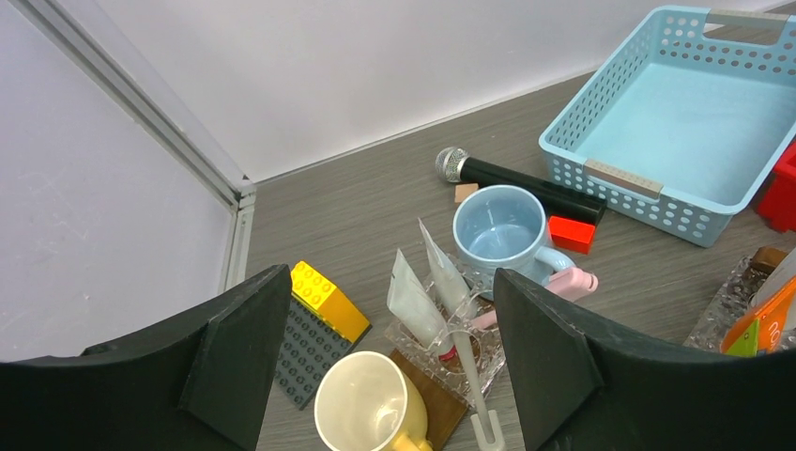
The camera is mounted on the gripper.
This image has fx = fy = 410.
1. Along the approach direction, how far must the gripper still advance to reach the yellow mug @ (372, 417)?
31 millimetres.
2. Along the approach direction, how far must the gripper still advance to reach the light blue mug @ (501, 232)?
218 millimetres.
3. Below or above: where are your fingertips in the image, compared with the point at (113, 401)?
Above.
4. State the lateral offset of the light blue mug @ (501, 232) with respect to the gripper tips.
125 millimetres right.
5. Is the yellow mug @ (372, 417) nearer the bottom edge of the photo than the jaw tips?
Yes.
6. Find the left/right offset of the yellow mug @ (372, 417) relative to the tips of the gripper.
22 millimetres left.
